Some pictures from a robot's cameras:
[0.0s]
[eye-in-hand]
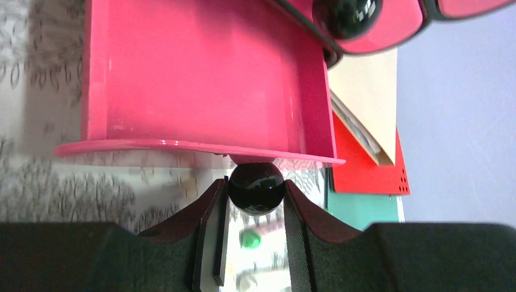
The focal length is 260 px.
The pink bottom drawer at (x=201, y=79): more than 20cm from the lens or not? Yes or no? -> no
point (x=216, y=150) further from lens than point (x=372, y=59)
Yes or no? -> no
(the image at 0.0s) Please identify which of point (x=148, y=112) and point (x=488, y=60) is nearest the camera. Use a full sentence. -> Of the two, point (x=148, y=112) and point (x=488, y=60), the one nearest the camera is point (x=148, y=112).
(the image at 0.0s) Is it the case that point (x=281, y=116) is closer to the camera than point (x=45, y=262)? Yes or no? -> no
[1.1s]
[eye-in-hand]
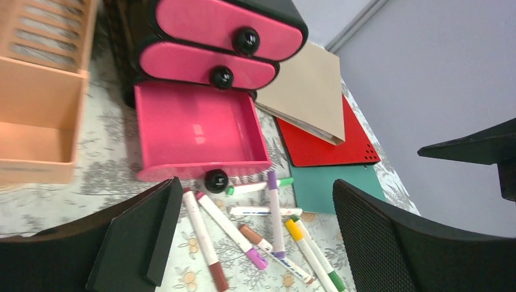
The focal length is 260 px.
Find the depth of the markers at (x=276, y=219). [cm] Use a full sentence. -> The markers at (x=276, y=219) appear at a camera distance of 34.9cm.
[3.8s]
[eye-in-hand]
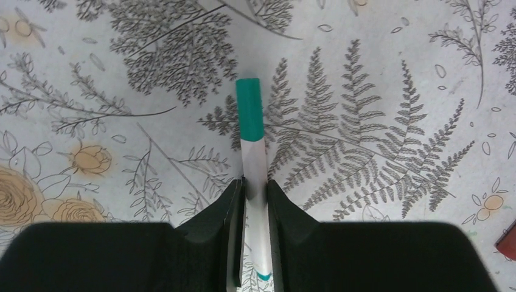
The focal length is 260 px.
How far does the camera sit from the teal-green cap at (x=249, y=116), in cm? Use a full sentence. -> Judging by eye, the teal-green cap at (x=249, y=116) is 12.8cm from the camera.
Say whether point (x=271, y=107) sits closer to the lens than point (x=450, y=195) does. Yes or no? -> yes
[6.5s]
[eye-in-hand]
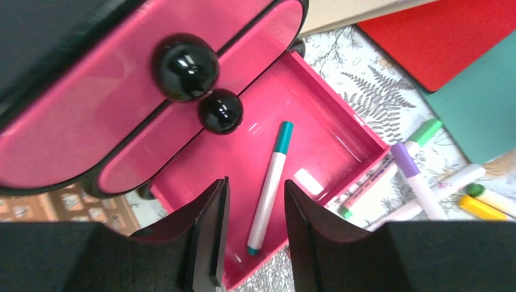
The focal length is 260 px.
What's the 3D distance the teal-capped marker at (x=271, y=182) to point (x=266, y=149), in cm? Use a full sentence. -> In the real scene, the teal-capped marker at (x=271, y=182) and point (x=266, y=149) are separated by 3.4cm, point to point.
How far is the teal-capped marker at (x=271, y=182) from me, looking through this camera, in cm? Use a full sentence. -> The teal-capped marker at (x=271, y=182) lies at roughly 23.2cm from the camera.
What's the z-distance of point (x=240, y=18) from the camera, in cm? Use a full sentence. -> Point (x=240, y=18) appears at a camera distance of 13.4cm.
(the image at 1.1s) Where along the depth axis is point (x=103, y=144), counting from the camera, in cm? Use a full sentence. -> Relative to the camera, point (x=103, y=144) sits at a depth of 29.2cm.
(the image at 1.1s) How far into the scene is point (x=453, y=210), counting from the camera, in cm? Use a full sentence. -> Seen from the camera, point (x=453, y=210) lies at a depth of 64.1cm.
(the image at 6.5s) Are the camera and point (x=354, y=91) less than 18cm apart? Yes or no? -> no
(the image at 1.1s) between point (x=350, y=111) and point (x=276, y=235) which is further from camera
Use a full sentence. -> Of the pair point (x=350, y=111) and point (x=276, y=235), the one farther out is point (x=350, y=111).
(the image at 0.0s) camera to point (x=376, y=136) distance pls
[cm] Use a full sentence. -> Measured from the camera, point (x=376, y=136) is 33.1cm away.
